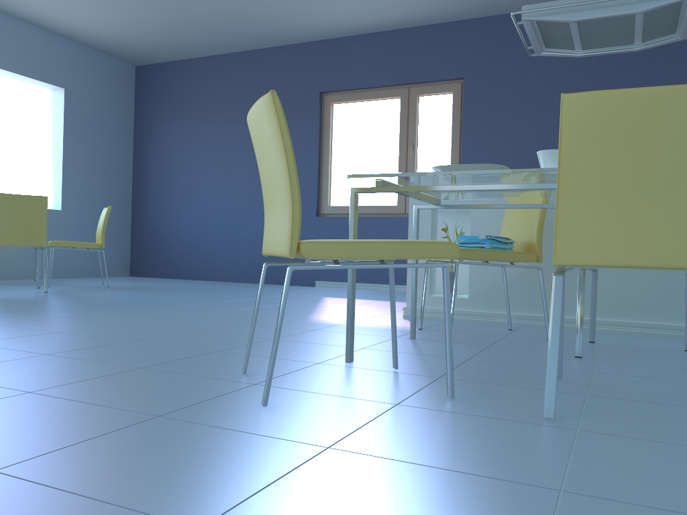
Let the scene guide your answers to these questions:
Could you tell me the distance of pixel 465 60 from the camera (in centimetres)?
538

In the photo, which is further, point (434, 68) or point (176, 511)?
point (434, 68)

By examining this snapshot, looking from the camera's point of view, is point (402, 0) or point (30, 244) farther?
point (402, 0)

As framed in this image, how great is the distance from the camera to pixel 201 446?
1040 mm

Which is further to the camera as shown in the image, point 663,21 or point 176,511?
point 663,21

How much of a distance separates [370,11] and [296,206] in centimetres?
447

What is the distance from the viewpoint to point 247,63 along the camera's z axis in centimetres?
639

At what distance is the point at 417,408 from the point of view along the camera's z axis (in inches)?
53.0

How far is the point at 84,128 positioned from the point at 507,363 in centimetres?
586

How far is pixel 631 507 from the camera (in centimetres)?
84

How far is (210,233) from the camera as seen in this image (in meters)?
6.58

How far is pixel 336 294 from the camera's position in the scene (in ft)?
16.7

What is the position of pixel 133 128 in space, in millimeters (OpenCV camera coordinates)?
(-2497, -1533, 7064)

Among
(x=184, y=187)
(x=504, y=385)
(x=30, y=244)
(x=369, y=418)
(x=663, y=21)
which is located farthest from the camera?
(x=184, y=187)

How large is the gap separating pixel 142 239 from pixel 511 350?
566cm

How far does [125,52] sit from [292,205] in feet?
20.1

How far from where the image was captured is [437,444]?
3.57ft

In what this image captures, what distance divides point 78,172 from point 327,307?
396cm

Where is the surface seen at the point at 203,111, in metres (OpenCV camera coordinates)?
(-1.56, -1.63, 6.64)

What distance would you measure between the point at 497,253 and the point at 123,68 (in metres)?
5.89

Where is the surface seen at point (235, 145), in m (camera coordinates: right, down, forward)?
(-1.17, -1.21, 6.45)

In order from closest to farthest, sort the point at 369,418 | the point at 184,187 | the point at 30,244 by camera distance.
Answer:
1. the point at 369,418
2. the point at 30,244
3. the point at 184,187

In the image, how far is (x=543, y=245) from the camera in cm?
298
